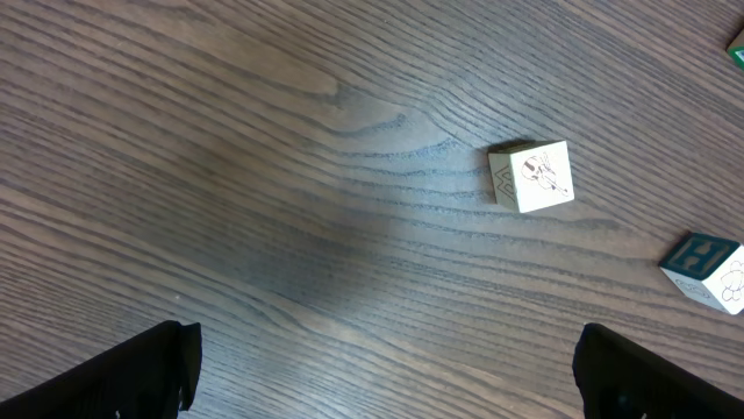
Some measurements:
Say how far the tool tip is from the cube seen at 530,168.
I'd put it at 13.3 centimetres.
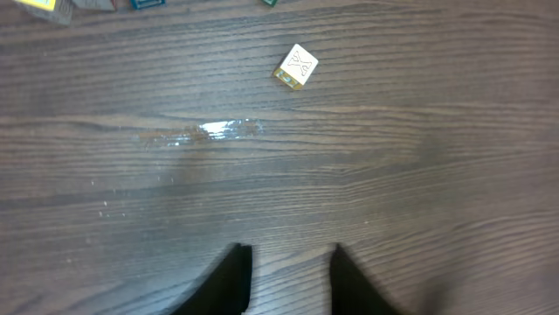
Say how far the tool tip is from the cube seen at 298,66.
I'd put it at 22.8 centimetres.
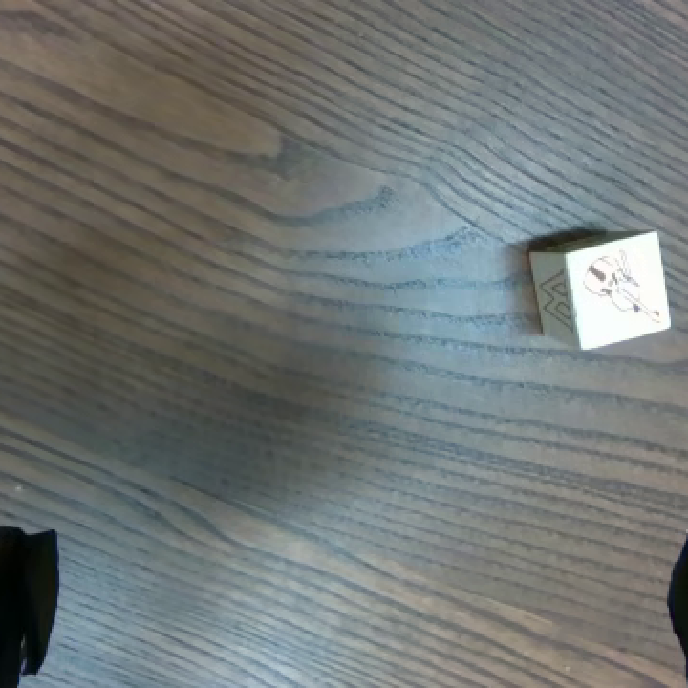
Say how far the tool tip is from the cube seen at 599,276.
I'd put it at 13.3 centimetres.
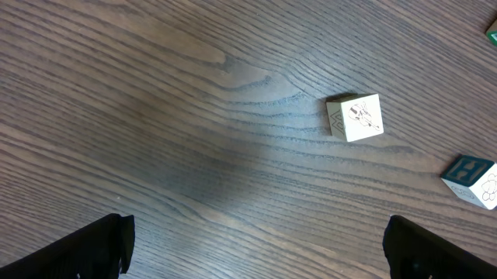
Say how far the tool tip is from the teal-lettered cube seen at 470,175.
I'd put it at 22.6 centimetres.
